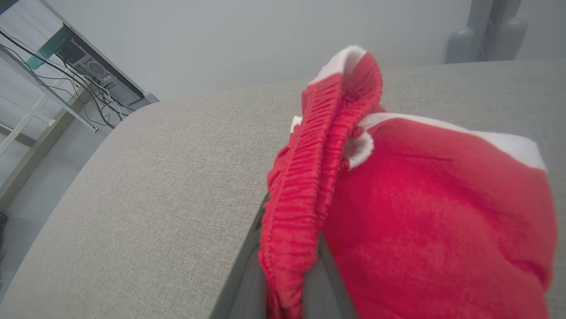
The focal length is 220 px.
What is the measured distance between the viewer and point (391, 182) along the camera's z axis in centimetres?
12.9

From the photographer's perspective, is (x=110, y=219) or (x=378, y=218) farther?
(x=110, y=219)

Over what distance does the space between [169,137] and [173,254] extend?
183mm

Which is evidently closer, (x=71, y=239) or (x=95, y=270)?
(x=95, y=270)

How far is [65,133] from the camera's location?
1.606 m

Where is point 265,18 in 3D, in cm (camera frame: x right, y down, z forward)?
(-3.6, -29.2, 47.5)

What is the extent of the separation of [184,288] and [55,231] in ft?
1.073

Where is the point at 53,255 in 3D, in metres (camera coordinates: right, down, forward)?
(-0.320, 0.132, 0.282)

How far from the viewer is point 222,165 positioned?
8.71 inches

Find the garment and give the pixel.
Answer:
(438,217)

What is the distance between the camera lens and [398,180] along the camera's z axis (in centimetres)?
12.8

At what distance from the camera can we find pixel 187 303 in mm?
148

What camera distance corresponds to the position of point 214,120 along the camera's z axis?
287 mm

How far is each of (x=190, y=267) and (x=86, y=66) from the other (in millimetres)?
1378

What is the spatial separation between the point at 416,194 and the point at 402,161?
2.1 cm

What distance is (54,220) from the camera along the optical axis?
34.9 centimetres

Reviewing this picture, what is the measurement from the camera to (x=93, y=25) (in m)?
0.618

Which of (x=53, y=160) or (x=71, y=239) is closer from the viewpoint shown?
(x=71, y=239)

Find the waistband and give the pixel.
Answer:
(301, 194)
